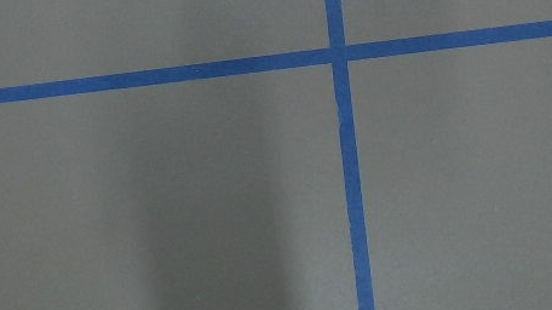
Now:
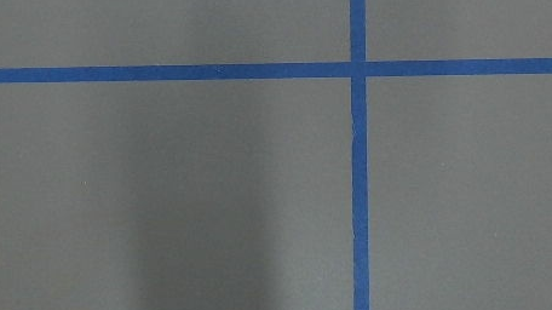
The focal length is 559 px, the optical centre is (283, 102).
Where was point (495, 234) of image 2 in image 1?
[495, 209]
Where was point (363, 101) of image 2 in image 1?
[347, 86]
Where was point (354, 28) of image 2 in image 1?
[330, 13]
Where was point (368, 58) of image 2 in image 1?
[347, 42]
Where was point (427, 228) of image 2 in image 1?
[425, 209]
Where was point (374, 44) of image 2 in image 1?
[352, 27]
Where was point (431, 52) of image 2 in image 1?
[412, 29]
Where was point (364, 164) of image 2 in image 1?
[354, 150]
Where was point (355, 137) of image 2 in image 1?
[342, 123]
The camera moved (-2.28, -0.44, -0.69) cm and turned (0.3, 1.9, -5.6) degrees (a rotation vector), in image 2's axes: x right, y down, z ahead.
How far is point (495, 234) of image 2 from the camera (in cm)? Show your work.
Same point in image 1: (495, 209)
Lens distortion: small
Without the rotation = (495, 209) rotated by (-0.3, -1.9, 5.6) degrees = (463, 230)
Parallax in x = 463 - 495 = -32 px
Pixels from centre = 463 - 283 = 180 px
Depth = (focal length * move right - pixels from centre * move ahead) / parallax = (559 * (-2.28) - 180 * (-0.69)) / (-32) = (-1274.52 - (-124.2)) / (-32) = -1150.32 / (-32) = 35.9 cm
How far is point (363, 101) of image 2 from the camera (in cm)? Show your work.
Same point in image 1: (347, 86)
Lens distortion: small
Without the rotation = (347, 86) rotated by (-0.3, -1.9, 5.6) degrees = (329, 94)
Parallax in x = 329 - 363 = -34 px
Pixels from centre = 329 - 283 = 46 px
Depth = (focal length * move right - pixels from centre * move ahead) / parallax = (559 * (-2.28) - 46 * (-0.69)) / (-34) = (-1274.52 - (-31.74)) / (-34) = -1242.78 / (-34) = 36.6 cm
